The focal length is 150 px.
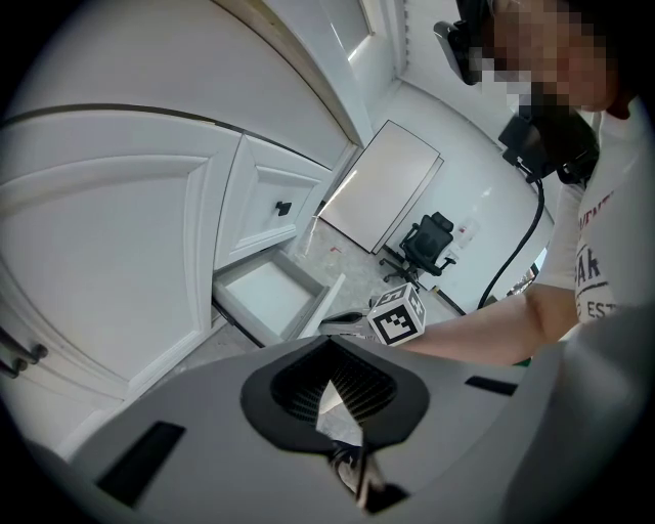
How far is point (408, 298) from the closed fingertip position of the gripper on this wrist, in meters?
0.140

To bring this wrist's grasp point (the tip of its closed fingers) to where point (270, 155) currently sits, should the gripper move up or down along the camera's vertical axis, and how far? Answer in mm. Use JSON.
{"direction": "up", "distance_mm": 206}

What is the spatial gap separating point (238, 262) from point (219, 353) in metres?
0.405

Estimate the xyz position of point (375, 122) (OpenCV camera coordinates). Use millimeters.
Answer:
(801, -2366, 2019)

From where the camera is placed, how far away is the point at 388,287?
1.669 meters

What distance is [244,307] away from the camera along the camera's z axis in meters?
0.310

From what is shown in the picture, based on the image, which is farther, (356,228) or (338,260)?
(356,228)

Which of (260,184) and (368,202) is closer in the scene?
(260,184)

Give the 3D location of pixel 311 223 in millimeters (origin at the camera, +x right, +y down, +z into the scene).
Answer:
(-200, -480, 1887)

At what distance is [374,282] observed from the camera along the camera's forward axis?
1.574 metres

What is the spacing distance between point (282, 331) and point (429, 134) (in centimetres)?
319.4

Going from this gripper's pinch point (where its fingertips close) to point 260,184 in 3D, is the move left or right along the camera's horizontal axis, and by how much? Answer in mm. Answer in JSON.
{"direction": "left", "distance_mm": 114}

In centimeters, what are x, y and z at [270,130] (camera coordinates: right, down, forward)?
(-7.4, -17.2, 15.9)

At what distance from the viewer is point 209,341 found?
483 mm

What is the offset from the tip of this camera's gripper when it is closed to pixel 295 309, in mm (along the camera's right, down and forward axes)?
(-109, 95, 353)

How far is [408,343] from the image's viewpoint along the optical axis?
0.220 meters

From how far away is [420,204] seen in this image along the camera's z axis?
6.991 ft

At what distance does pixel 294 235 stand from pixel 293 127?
32.8 cm

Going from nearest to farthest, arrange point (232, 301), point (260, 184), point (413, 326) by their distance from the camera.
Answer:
point (413, 326) → point (260, 184) → point (232, 301)

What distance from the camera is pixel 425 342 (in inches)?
8.13

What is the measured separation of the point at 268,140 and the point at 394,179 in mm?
2238

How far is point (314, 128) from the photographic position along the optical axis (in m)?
0.219

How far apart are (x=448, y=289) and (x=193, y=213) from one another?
341.4 centimetres

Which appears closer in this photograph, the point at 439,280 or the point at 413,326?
the point at 413,326

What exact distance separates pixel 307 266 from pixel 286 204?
898 millimetres

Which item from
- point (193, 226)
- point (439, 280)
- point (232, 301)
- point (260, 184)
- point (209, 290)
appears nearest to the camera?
point (193, 226)

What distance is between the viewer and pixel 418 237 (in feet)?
6.506
